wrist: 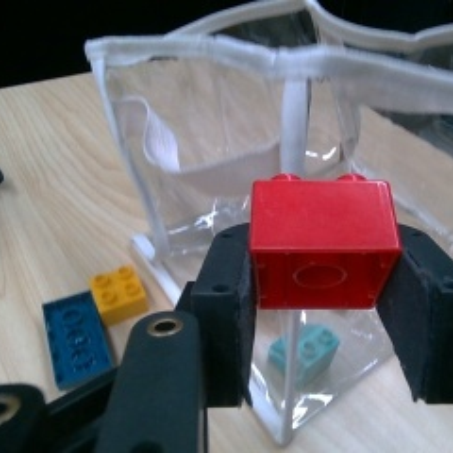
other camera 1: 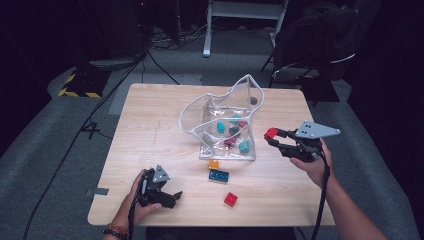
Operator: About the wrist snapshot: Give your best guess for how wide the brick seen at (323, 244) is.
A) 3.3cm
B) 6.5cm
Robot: A
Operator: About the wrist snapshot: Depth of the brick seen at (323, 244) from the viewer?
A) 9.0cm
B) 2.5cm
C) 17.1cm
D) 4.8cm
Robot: A
